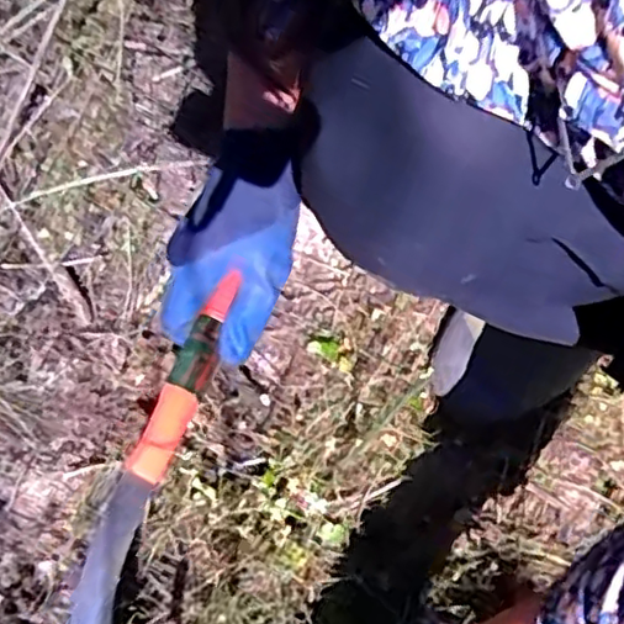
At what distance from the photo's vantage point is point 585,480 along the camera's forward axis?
22.81 inches

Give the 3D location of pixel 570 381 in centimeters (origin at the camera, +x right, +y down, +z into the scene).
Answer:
(19.6, 5.3, 58.1)

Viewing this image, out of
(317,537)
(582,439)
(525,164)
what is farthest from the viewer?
(582,439)

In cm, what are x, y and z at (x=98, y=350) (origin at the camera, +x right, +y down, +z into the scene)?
(-15.8, 2.8, 56.3)

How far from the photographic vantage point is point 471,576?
0.54 m

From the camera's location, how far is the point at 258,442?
54.5 cm

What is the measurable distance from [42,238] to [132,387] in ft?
0.44

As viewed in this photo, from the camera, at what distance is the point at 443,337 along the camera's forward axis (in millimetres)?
582

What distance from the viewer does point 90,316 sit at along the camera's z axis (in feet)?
1.89

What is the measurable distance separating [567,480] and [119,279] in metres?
0.38

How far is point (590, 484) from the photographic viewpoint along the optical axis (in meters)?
0.58

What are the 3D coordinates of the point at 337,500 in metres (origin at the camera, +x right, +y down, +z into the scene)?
(0.017, 0.130, 0.529)

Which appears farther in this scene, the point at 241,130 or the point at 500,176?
the point at 241,130

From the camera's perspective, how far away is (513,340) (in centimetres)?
57.1

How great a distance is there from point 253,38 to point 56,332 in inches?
13.38

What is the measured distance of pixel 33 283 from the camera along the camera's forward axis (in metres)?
0.59

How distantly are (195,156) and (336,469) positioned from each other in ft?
0.92

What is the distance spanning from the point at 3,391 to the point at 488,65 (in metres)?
0.41

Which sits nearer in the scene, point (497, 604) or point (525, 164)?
point (525, 164)

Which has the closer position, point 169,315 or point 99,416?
point 169,315

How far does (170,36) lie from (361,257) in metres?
0.44

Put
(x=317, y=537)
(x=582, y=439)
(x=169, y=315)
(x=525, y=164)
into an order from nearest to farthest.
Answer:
(x=525, y=164)
(x=169, y=315)
(x=317, y=537)
(x=582, y=439)

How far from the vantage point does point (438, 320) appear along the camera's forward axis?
0.60 meters
